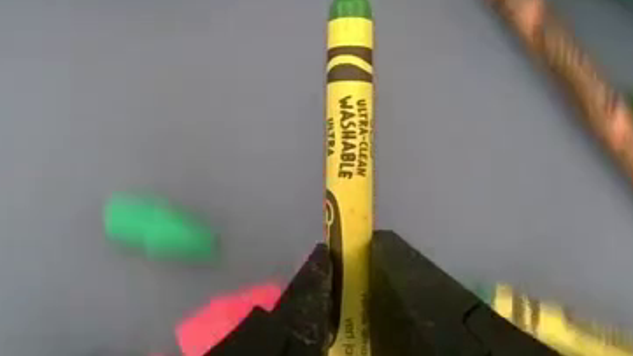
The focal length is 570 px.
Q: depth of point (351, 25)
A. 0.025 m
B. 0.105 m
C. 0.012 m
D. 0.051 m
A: B
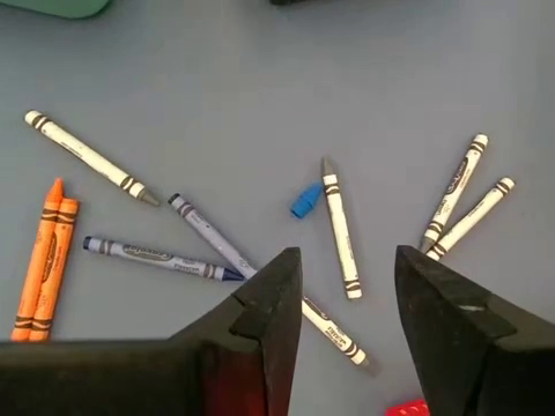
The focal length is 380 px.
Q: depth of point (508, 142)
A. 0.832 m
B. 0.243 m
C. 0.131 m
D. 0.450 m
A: B
